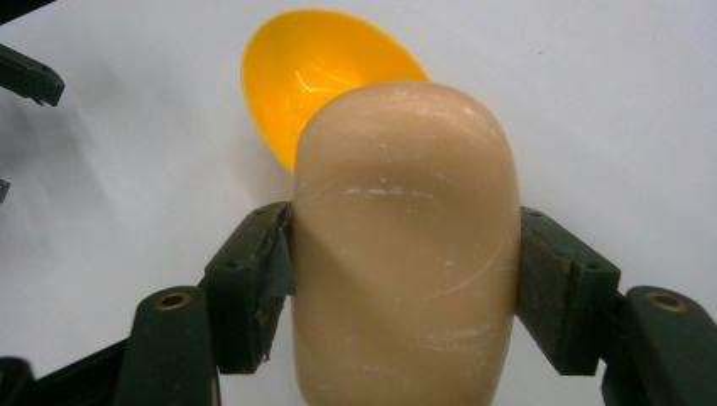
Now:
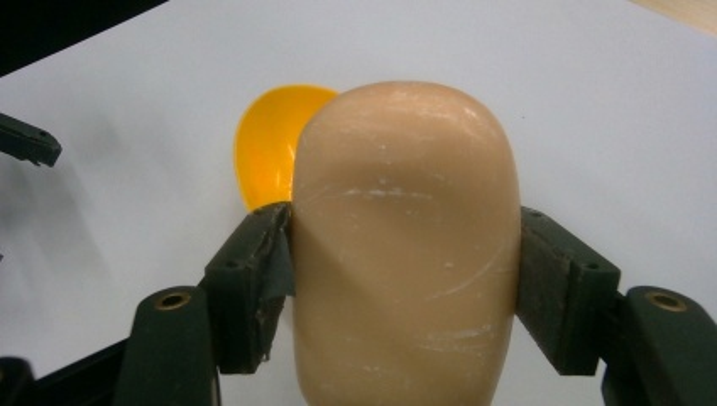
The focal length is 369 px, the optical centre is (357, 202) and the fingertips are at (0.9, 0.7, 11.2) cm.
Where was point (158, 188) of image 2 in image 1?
[163, 129]
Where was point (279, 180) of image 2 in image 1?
[289, 109]
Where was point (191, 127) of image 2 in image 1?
[196, 70]
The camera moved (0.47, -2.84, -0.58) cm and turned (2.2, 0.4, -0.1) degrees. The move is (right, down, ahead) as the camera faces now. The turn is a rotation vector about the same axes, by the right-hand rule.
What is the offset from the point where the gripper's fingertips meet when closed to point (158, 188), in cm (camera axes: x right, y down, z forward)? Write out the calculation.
Same point in image 1: (163, 129)
Lens distortion: small
Corrected for the turn = (163, 129) rotated by (-2.2, -0.4, 0.1) degrees = (161, 143)
Shift in y = 143 - 188 = -45 px
Pixels from centre = 143 - 202 = -59 px
Depth = (focal length * move down - pixels from centre * move ahead) / shift = (369 * (-2.84) - (-59) * (-0.58)) / (-45) = (-1047.96 - 34.22) / (-45) = -1082.18 / (-45) = 24.0 cm
Right of the camera: about -13.1 cm
Down from the camera: about -0.9 cm
From the fingertips = (right, down, depth) - fingertips = (-13.1, -0.9, 24.0) - (0.9, 0.7, 11.2) = (-14.0, -1.6, 12.8) cm
If I closed now, would that point be between the fingertips? no
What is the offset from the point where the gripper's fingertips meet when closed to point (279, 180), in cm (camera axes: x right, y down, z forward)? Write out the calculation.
Same point in image 1: (289, 109)
Lens distortion: small
Corrected for the turn = (289, 109) rotated by (-2.2, -0.4, 0.1) degrees = (287, 124)
Shift in y = 124 - 180 = -56 px
Pixels from centre = 124 - 202 = -78 px
Depth = (focal length * move down - pixels from centre * move ahead) / shift = (369 * (-2.84) - (-78) * (-0.58)) / (-56) = (-1047.96 - 45.24) / (-56) = -1093.2 / (-56) = 19.5 cm
Right of the camera = (x - centre x) * depth / focal length = (279 - 357) * 19.5 / 369 = -4.1 cm
Down from the camera = (y - centre y) * depth / focal length = (180 - 202) * 19.5 / 369 = -1.2 cm
From the fingertips = (right, down, depth) - fingertips = (-4.1, -1.2, 19.5) - (0.9, 0.7, 11.2) = (-5.0, -1.9, 8.3) cm
If I closed now, would that point be between the fingertips? no
